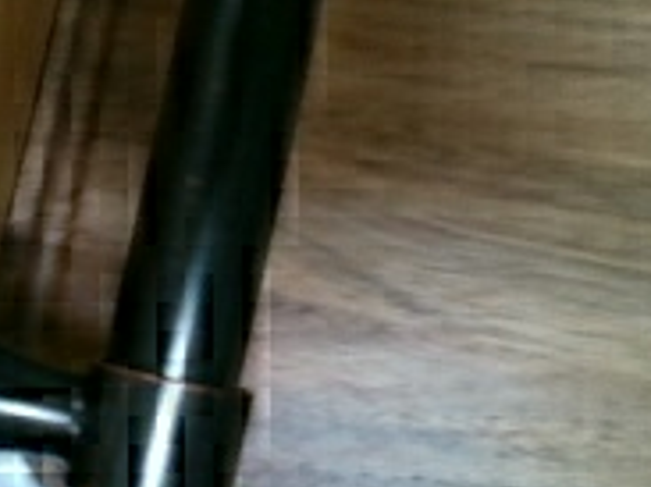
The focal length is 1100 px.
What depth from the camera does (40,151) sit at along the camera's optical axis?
23.3 cm

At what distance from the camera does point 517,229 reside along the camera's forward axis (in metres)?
0.23

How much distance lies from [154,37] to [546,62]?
0.272ft

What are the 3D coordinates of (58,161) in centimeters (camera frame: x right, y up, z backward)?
(-5.8, 1.8, -23.3)

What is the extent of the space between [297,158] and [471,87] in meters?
0.04

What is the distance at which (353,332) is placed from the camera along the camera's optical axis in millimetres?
230

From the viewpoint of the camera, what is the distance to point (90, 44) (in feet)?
0.77

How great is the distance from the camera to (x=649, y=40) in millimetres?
236

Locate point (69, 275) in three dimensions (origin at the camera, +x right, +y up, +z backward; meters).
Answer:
(-0.055, -0.007, -0.231)

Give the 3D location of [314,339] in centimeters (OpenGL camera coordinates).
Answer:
(-0.2, -2.0, -23.0)

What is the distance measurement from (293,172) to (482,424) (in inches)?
2.52

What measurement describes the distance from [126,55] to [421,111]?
65 mm

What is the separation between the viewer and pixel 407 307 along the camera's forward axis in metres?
0.23

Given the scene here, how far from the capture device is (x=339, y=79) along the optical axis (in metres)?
0.23

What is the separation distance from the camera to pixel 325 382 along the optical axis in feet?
0.75

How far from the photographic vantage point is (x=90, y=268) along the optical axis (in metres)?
0.23

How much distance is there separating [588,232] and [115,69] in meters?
0.10
